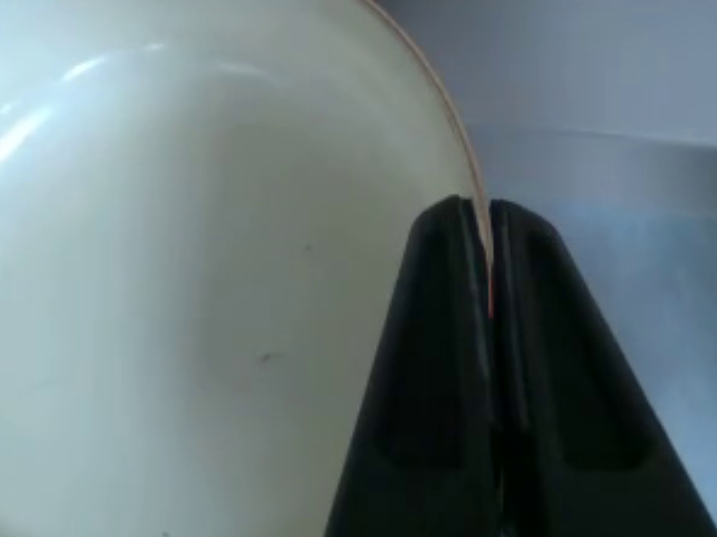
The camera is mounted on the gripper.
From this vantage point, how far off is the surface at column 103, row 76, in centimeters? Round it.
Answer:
18cm
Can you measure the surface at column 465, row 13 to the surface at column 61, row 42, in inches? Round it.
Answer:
18in
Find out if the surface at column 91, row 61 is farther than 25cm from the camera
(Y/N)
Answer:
N
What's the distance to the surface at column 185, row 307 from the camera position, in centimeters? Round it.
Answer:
17cm
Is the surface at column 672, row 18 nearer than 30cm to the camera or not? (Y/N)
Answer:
N
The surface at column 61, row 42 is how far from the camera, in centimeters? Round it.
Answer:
17cm
